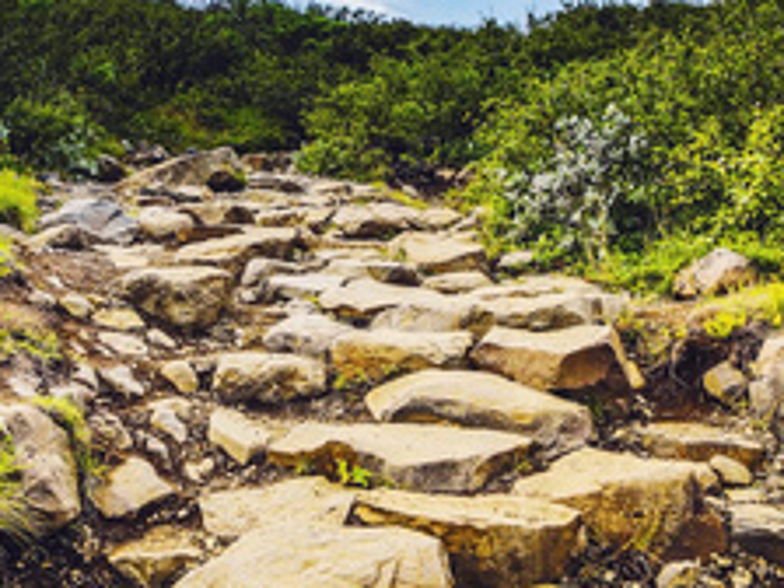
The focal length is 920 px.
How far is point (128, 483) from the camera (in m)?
3.978
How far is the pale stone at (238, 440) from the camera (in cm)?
456.2
